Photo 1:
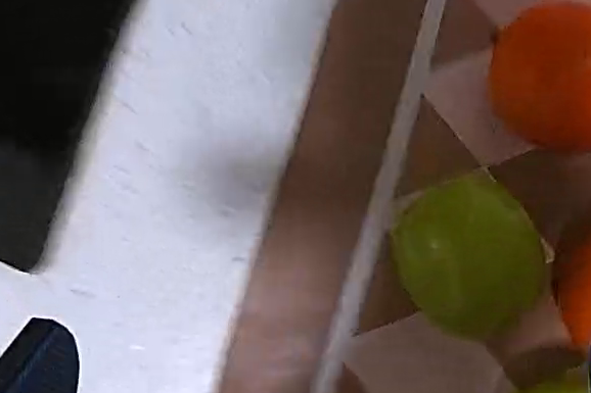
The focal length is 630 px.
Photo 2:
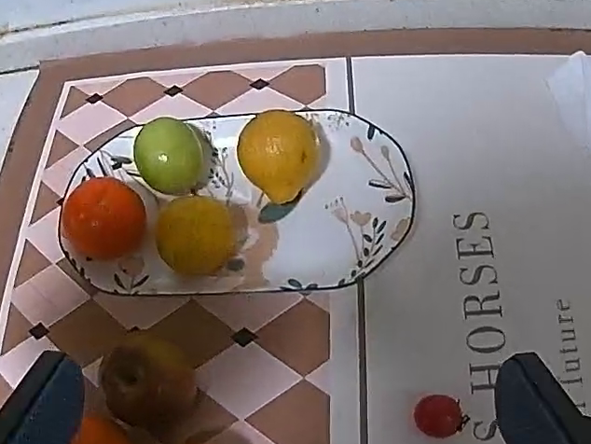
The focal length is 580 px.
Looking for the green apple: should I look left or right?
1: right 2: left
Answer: 2
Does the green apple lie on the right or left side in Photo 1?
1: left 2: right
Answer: 2
